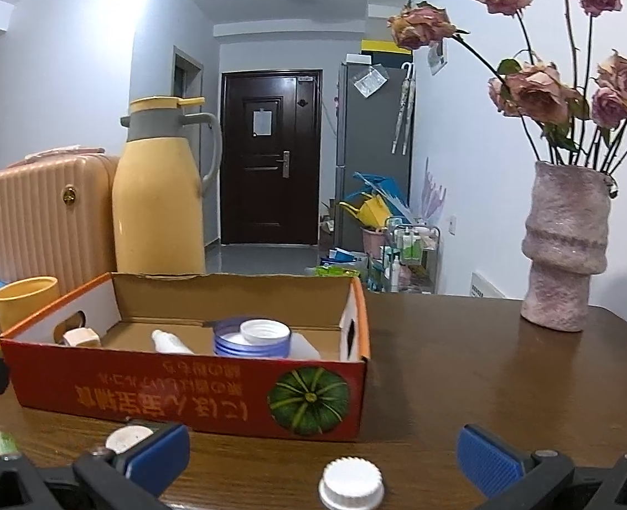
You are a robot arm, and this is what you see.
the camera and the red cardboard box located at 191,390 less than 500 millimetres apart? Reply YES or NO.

YES.

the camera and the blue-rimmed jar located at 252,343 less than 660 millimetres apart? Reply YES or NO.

YES.

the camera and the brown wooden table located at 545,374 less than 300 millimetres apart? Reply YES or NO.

NO.

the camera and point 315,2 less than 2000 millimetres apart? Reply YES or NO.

NO.

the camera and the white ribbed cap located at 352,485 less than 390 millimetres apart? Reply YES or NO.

YES.

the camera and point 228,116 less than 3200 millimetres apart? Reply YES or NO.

NO.

